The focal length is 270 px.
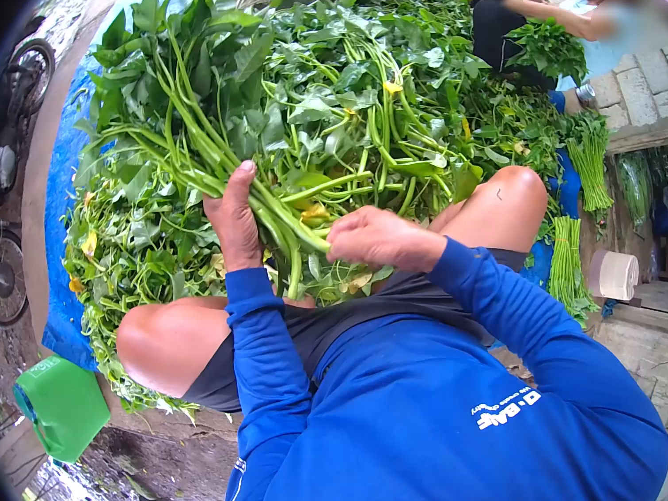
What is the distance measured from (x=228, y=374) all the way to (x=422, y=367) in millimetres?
263

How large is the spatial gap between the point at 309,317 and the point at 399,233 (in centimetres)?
22.7

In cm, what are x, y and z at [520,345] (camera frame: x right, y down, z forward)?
(24.4, 12.6, 28.2)

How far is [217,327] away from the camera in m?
0.364

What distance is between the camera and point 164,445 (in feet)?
2.966

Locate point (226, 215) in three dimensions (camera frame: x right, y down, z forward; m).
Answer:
(-0.138, -0.045, 0.326)

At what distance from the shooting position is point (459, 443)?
0.157 metres

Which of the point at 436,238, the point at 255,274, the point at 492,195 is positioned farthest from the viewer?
the point at 492,195

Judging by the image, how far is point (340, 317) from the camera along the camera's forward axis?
0.439m

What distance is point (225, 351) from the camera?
0.351 m

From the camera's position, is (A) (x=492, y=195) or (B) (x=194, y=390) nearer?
(B) (x=194, y=390)

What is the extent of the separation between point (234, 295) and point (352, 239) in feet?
0.560

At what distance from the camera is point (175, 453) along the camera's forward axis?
0.926 metres

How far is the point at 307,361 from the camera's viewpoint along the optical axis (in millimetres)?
401

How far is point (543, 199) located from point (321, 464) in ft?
1.684

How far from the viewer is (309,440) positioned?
0.236 m

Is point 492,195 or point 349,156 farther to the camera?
point 349,156

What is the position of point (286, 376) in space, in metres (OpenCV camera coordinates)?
(-0.067, 0.167, 0.333)

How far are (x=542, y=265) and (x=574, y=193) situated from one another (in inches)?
16.51

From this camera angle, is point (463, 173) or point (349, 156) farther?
point (349, 156)

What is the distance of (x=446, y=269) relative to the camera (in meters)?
0.317

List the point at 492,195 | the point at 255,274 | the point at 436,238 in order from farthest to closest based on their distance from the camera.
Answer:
the point at 492,195 > the point at 255,274 > the point at 436,238

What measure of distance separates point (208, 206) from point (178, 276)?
298 millimetres
